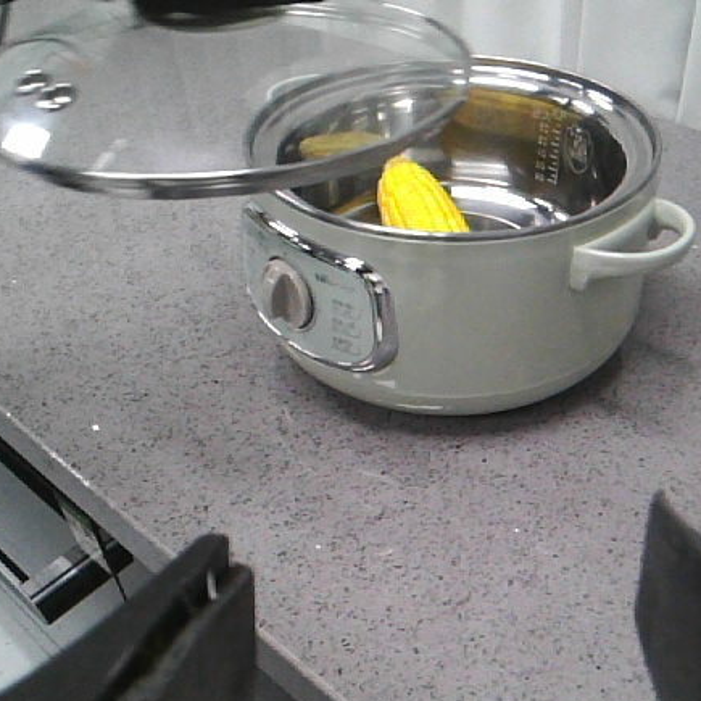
<question>A point one quarter of the way from the round knob near column 286, row 290 toward the corn near column 414, row 202 lies on which side of the round knob near column 286, row 290, right or left?</question>
<answer>right</answer>
<question>Leave the leftmost of the two items and take the other. Which one gets taken, the corn near column 414, row 202 or the round knob near column 286, row 290?</question>
<answer>the corn</answer>
<question>Going by the picture, should the pot near column 485, row 321 be shifted right or left to make it more off-centre?</question>
<answer>right</answer>
